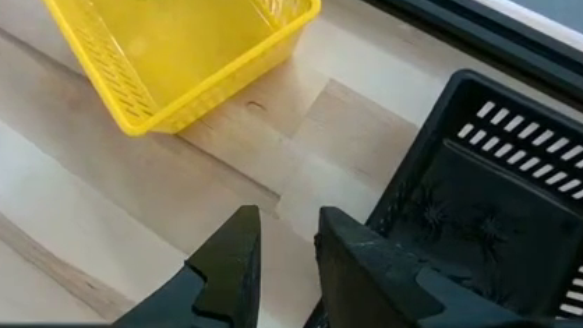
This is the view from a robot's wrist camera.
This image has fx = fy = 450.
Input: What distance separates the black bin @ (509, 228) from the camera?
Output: It's about 24.3 centimetres away.
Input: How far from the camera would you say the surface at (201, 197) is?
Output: Roughly 25.7 centimetres.
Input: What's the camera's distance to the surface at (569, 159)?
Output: I'd say 21.9 centimetres.
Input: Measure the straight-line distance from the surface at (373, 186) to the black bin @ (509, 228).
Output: It comes to 7.2 centimetres.
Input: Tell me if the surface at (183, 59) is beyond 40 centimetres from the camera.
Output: No
